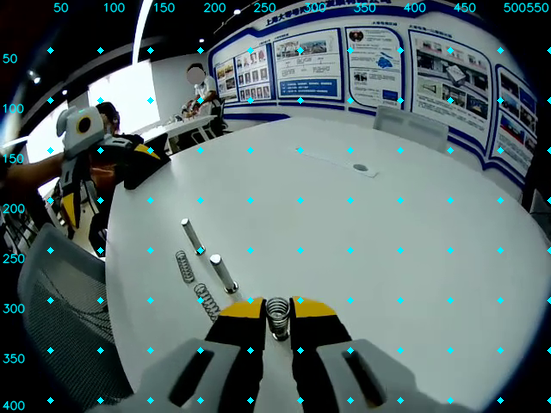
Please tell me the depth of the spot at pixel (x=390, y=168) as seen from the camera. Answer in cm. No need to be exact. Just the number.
42

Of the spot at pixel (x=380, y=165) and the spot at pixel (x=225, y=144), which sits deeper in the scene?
spot at pixel (x=225, y=144)

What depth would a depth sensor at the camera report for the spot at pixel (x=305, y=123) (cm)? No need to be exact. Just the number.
90

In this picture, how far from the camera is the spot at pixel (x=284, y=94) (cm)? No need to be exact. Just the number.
239

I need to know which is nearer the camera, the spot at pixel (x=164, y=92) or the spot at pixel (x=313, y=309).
spot at pixel (x=313, y=309)

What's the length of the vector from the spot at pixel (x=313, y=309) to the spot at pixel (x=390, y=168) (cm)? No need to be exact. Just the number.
47

